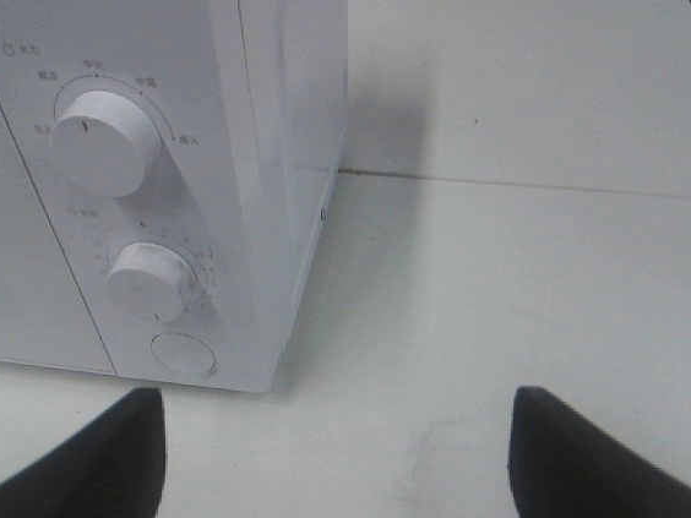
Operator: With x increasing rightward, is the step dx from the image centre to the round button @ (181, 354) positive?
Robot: No.
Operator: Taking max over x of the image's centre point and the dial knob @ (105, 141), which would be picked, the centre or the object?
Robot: The centre.
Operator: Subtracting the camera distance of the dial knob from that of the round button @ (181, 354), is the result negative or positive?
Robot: Positive.
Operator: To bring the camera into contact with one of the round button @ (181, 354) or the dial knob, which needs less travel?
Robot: The dial knob.
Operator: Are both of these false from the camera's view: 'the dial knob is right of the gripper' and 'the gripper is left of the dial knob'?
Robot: Yes.
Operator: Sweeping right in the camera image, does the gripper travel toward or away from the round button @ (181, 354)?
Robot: Away from.
